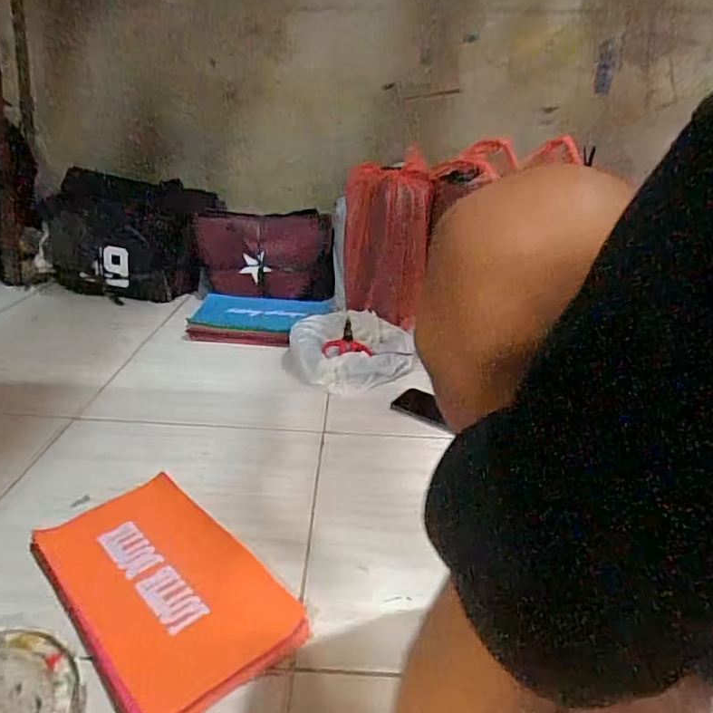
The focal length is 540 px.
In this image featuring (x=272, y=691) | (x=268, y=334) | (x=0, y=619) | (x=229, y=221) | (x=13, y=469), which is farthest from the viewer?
(x=229, y=221)

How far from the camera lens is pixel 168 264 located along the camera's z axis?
4.680ft

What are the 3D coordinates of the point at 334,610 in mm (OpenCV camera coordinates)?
(-22, 256, 550)

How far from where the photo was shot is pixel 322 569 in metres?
0.601

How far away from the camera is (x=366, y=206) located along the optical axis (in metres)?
1.088

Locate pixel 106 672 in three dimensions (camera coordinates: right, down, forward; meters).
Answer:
(-0.219, 0.277, 0.474)

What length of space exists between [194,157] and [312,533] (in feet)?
3.148

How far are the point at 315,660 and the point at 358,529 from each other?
184 mm

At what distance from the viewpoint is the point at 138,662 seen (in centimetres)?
47.5

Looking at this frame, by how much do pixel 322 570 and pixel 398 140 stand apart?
1011 millimetres

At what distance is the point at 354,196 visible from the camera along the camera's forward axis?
116.1 centimetres

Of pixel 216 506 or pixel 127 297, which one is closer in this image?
pixel 216 506

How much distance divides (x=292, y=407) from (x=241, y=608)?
1.418 ft

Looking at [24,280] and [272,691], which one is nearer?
[272,691]

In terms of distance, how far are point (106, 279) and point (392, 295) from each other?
768 mm

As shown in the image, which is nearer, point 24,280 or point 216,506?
point 216,506

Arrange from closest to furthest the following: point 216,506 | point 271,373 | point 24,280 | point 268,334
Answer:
point 216,506 < point 271,373 < point 268,334 < point 24,280

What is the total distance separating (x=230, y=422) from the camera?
2.883 ft

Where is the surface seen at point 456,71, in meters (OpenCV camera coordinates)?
(0.200, -0.573, 1.073)

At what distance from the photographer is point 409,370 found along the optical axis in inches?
39.75

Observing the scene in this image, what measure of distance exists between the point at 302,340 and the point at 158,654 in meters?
0.645

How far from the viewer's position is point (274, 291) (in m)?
1.502

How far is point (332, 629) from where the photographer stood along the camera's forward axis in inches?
20.97
